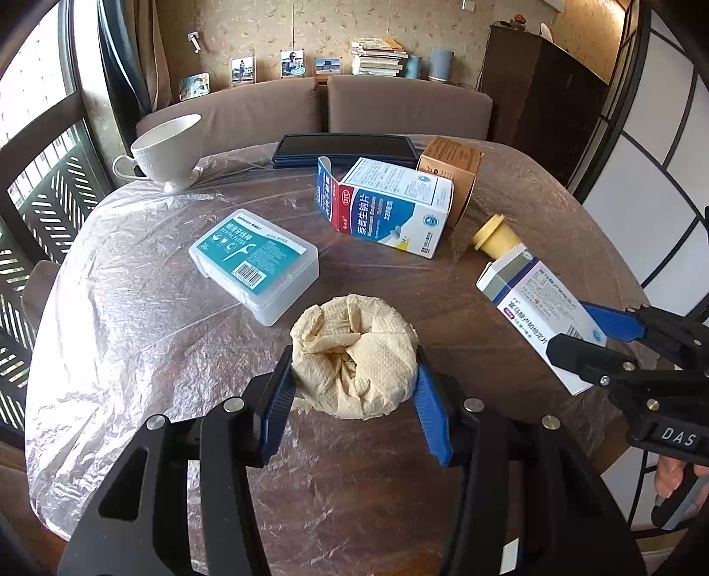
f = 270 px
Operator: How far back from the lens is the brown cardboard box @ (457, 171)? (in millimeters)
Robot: 177
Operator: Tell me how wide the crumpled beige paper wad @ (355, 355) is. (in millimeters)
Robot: 48
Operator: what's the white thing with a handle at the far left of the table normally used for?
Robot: drinking tea or coffee
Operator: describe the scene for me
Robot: A round table under a clear plastic cover holds several small boxes, a plastic case, a cup and a dark flat device. A gripper in the foreground has a crumpled beige wad between its jaws, and a second gripper at the right is on a white carton. Behind the table are a brown sofa, a shelf with photos and books, and a dark cabinet.
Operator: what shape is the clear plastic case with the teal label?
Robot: rectangular with rounded corners
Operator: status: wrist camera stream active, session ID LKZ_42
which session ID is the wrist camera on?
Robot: LKZ_42
